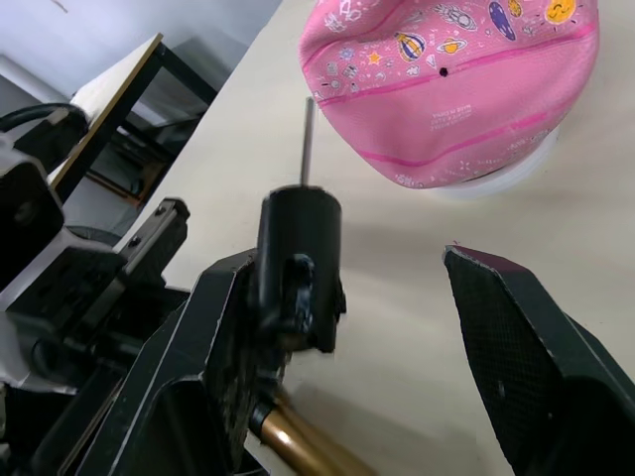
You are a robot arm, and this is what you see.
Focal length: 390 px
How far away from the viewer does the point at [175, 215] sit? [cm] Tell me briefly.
The point at [175, 215] sits 19.3 cm from the camera.
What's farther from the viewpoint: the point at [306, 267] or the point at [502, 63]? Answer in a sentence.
In this photo, of the point at [306, 267] and the point at [502, 63], the more distant one is the point at [502, 63].
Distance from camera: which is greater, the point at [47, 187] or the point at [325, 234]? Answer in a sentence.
Comparing the point at [47, 187] with the point at [325, 234], the object at greater depth is the point at [47, 187].
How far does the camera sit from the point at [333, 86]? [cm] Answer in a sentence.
The distance from the camera to the point at [333, 86] is 29.3 cm.
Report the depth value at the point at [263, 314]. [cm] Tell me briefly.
The depth of the point at [263, 314] is 7.7 cm.
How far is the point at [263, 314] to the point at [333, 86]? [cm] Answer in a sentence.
Taking depth into account, the point at [263, 314] and the point at [333, 86] are 25.2 cm apart.
